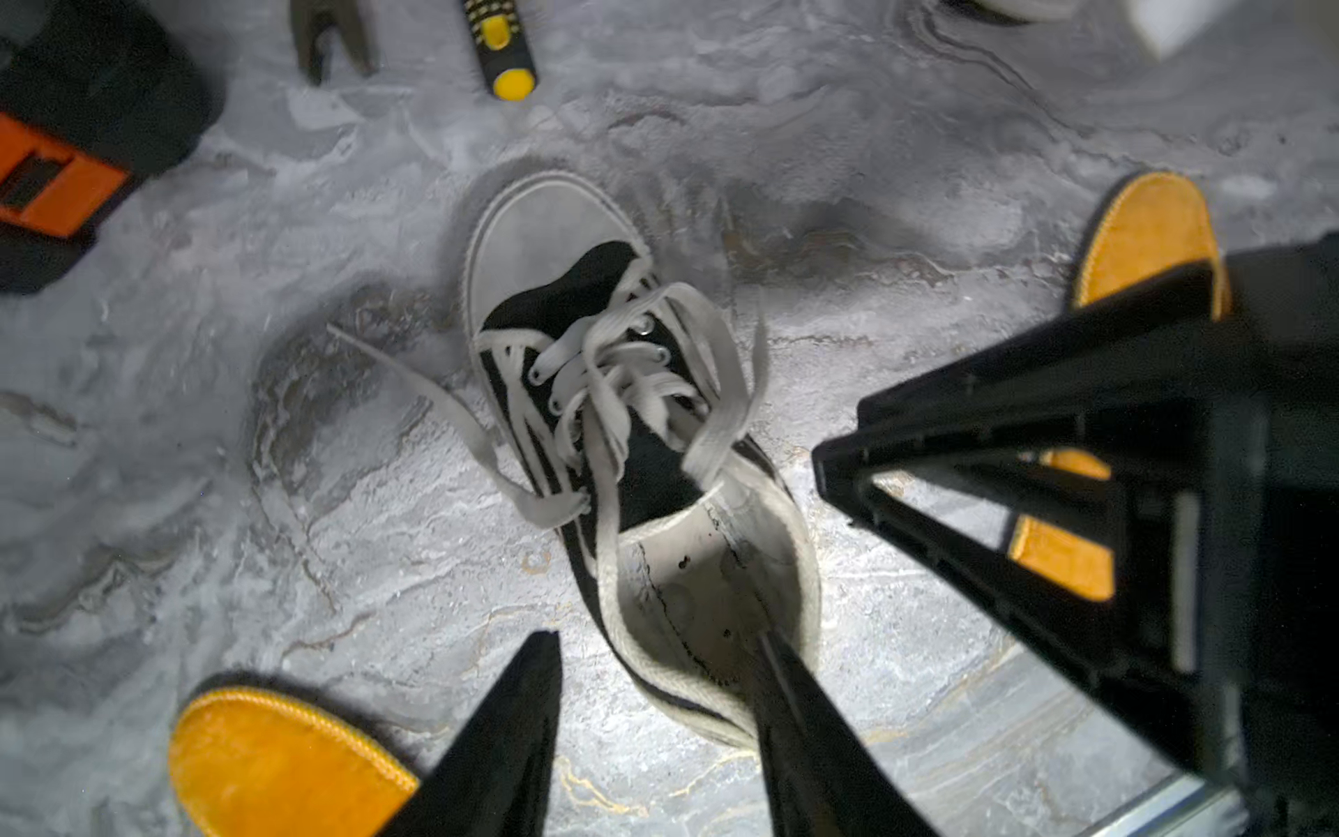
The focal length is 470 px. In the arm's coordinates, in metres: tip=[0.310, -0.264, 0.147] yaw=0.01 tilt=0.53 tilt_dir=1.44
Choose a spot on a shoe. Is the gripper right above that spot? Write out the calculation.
Shoe: at (616, 406)
Spot straight below the gripper: (636, 521)
Error right in the image ≈ -0.008 m
Error up in the image ≈ 0.050 m
Image right, in the arm's axes = (cos(yaw), sin(yaw)) = (cos(0.01), sin(0.01)) = (1.000, 0.010)
Image up, in the arm's axes = (-sin(yaw), cos(yaw)) = (-0.010, 1.000)
Move = error right × image right + error up × image up = -0.008 × (1.000, 0.010) + 0.050 × (-0.010, 1.000) = (-0.009, 0.050) m
Goal = tip + move = (0.310, -0.264) + (-0.009, 0.050) = (0.301, -0.214) m
Length of the move = √((-0.009)² + 0.050²) = 0.051 m
Lined up (within 0.02 m)? 0.051 ≥ 0.02, so no
